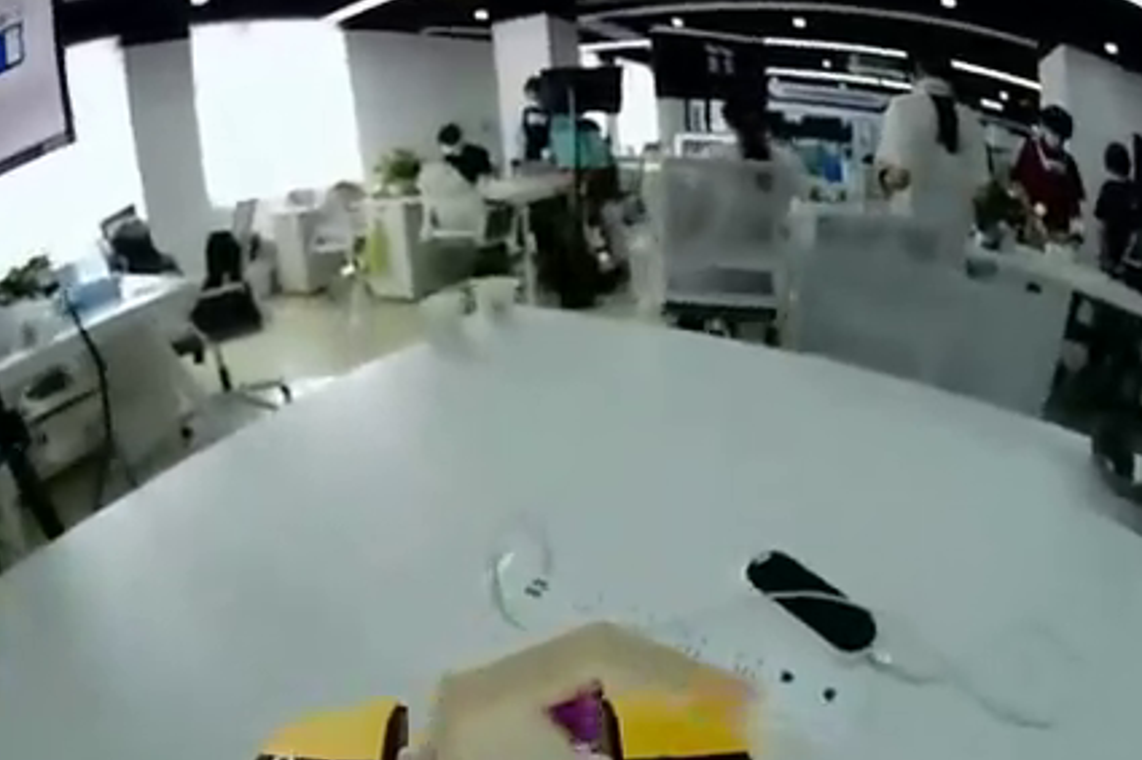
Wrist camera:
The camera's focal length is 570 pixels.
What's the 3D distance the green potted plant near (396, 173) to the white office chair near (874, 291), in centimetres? 379.6
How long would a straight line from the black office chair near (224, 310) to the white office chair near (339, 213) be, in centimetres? 242.5
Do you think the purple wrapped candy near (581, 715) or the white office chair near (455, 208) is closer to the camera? purple wrapped candy
